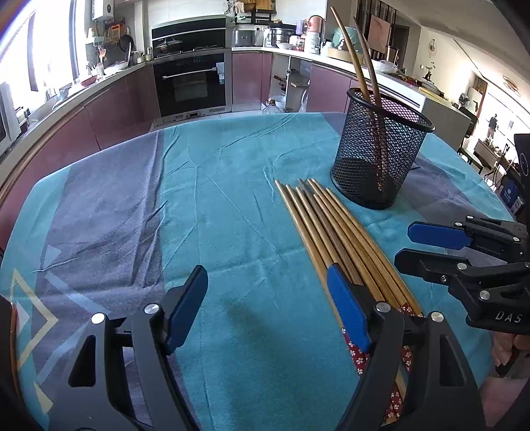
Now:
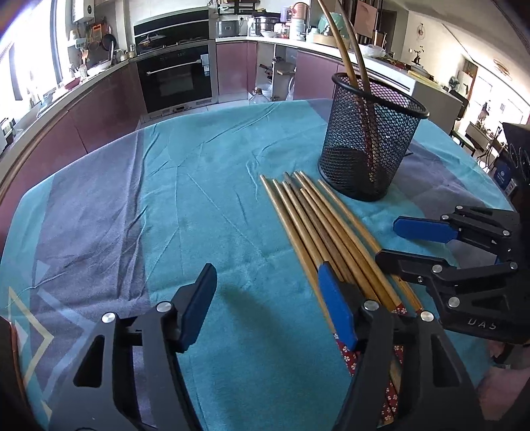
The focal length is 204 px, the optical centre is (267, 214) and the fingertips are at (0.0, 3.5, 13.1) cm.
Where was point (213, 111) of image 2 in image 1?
[230, 118]
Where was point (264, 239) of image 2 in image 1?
[279, 237]
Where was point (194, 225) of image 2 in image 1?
[212, 221]
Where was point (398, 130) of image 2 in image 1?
[406, 142]
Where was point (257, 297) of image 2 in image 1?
[270, 291]
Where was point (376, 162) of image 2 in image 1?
[385, 172]
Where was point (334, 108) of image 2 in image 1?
[348, 121]
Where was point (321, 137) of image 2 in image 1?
[334, 148]
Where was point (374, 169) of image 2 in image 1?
[382, 179]
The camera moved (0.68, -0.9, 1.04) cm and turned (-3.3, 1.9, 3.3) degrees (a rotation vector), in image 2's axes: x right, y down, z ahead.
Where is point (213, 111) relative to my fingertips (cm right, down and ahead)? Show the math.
Match in image 1: (230, 118)
Lens distortion: too large to triangulate
Depth by eye ≈ 25.8 cm
Right of the camera ≈ -7.7 cm
Down from the camera ≈ -14.6 cm
From the fingertips = (right, down, depth) - fingertips = (-7.7, -14.6, 25.8) - (0.0, 3.5, 13.1) = (-7.7, -18.1, 12.7) cm
Between the fingers? no
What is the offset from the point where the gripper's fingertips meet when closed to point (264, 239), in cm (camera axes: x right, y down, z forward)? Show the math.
Match in image 1: (279, 237)
Lens distortion: small
Without the rotation = (279, 237) rotated by (3.3, -1.9, -3.3) degrees = (273, 225)
Shift in y = 225 - 239 = -14 px
Pixels from centre = 225 - 214 = 11 px
Depth = (focal length * move down - pixels from centre * move ahead) / shift = (204 * (-0.9) - 11 * 1.04) / (-14) = (-183.6 - 11.44) / (-14) = -195.04 / (-14) = 13.9 cm
Right of the camera = (x - centre x) * depth / focal length = (264 - 267) * 13.9 / 204 = -0.2 cm
Down from the camera = (y - centre y) * depth / focal length = (239 - 214) * 13.9 / 204 = 1.7 cm
From the fingertips = (right, down, depth) - fingertips = (-0.2, 1.7, 13.9) - (0.0, 3.5, 13.1) = (-0.2, -1.8, 0.8) cm
Between the fingers? maybe
